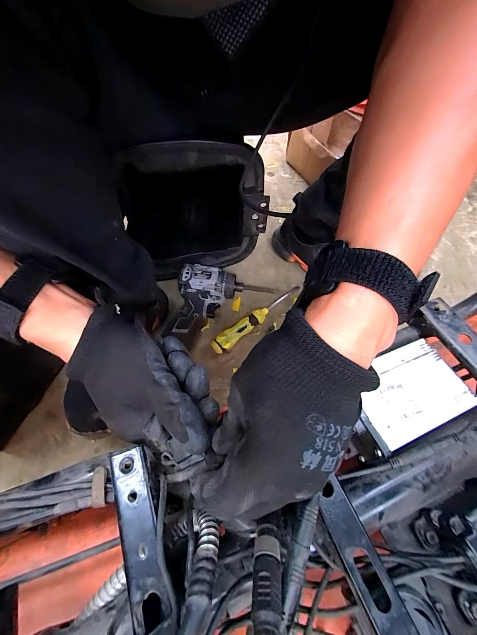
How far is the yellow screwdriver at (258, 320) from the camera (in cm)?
50.4
